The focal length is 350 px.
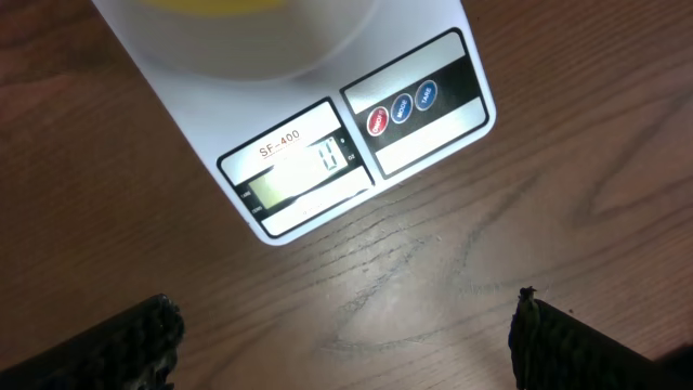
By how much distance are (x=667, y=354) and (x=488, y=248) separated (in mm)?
190

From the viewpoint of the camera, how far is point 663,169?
23.4cm

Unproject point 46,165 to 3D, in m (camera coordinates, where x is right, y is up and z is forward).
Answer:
(-0.166, 0.017, 0.191)

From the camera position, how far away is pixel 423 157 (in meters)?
0.197

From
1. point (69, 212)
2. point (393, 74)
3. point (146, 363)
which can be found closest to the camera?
point (146, 363)

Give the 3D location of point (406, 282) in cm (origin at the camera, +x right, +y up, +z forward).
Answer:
(3.9, -5.8, 23.6)

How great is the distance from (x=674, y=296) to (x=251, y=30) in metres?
0.344

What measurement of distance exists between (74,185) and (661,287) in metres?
0.400

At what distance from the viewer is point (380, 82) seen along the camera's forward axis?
0.584 ft

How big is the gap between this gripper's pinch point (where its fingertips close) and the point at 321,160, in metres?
0.107

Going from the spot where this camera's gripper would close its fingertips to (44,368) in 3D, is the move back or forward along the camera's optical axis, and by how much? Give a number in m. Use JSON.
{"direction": "back", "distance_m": 0.036}

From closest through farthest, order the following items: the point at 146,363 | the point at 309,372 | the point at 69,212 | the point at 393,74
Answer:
1. the point at 146,363
2. the point at 393,74
3. the point at 69,212
4. the point at 309,372

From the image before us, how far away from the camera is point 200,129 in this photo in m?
0.173

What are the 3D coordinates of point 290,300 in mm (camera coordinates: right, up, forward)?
(-38, -69, 230)

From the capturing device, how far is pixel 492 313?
251mm

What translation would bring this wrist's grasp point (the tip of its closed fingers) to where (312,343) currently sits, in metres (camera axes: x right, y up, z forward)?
(-0.024, -0.068, 0.146)

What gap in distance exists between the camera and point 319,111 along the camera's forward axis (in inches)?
7.00

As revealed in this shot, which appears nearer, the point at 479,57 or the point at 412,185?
the point at 479,57

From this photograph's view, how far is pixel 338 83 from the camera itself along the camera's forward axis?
6.89 inches

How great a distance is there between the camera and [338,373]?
0.250m

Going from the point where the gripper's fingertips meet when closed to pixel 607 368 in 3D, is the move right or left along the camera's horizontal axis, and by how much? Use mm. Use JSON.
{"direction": "right", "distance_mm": 49}

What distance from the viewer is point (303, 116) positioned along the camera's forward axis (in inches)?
7.00

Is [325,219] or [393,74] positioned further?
[325,219]

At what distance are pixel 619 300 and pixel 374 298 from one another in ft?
0.613

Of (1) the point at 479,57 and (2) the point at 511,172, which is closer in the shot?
(1) the point at 479,57

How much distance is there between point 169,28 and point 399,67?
0.108 meters

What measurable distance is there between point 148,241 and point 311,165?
0.111 m
